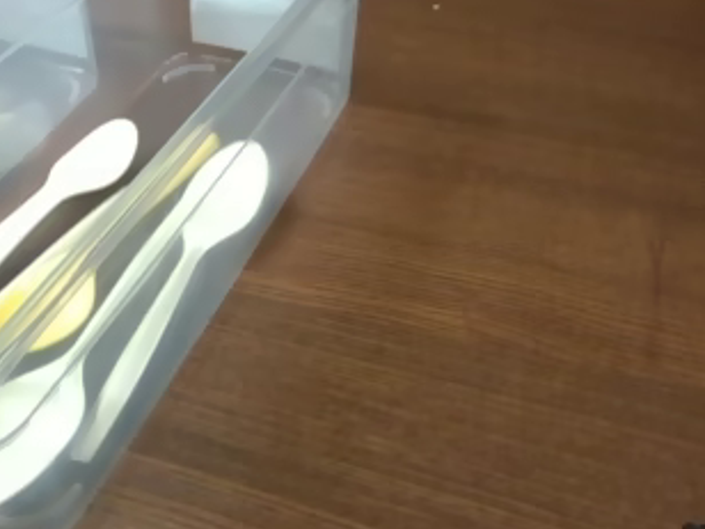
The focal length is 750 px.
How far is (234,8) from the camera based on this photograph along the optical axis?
41.5 centimetres

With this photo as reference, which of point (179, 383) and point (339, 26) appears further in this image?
point (339, 26)

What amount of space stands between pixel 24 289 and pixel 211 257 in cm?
7.5

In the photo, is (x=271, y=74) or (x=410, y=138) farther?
(x=410, y=138)

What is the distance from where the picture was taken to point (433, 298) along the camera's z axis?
31.1cm

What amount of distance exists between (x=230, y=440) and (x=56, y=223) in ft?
0.468

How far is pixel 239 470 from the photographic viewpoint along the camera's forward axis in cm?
24.9

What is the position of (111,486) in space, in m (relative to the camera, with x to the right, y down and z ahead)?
(-0.081, 0.074, 0.242)

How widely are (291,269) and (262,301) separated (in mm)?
22

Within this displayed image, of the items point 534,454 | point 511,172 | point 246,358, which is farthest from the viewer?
point 511,172

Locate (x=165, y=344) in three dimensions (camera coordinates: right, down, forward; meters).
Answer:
(-0.067, 0.029, 0.261)

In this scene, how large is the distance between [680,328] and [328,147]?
18.5 cm

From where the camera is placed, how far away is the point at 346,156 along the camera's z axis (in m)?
0.377

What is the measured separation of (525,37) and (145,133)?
0.800 feet

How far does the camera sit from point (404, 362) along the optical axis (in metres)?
0.286

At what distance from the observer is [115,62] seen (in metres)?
0.407

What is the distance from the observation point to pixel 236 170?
11.16 inches

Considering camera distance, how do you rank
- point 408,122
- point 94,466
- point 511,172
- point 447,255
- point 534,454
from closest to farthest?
point 94,466, point 534,454, point 447,255, point 511,172, point 408,122

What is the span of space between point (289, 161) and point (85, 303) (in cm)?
16.0

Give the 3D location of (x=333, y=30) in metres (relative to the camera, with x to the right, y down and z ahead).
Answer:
(-0.009, -0.105, 0.338)

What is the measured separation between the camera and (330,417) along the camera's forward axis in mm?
266

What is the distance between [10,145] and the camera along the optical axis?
35.5 cm

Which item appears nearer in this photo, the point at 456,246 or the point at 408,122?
the point at 456,246
